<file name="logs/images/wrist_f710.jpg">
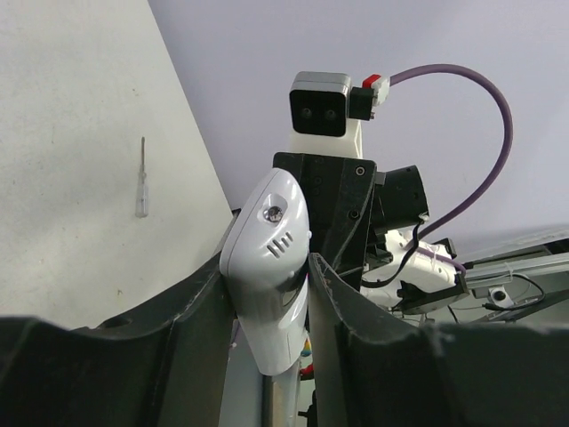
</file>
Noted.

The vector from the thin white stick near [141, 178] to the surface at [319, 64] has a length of forty-two centimetres.
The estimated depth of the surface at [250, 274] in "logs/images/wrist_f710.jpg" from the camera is twelve centimetres.
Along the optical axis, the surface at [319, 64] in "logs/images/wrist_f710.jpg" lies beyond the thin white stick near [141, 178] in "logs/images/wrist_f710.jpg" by eighteen centimetres.
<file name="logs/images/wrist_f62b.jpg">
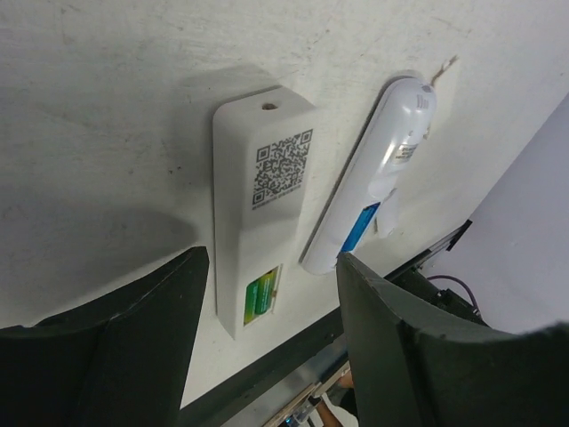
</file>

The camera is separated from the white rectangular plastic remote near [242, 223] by thirteen centimetres.
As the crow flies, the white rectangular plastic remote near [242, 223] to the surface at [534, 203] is seventy-seven centimetres.
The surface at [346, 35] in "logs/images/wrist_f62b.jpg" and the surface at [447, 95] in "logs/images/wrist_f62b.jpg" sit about fourteen centimetres from each other.
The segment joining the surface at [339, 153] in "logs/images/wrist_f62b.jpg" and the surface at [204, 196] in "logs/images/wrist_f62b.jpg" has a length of nine centimetres.
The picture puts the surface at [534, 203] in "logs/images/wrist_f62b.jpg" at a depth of seventy centimetres.
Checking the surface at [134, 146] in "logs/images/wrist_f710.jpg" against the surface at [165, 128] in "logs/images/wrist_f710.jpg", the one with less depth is the surface at [134, 146] in "logs/images/wrist_f710.jpg".
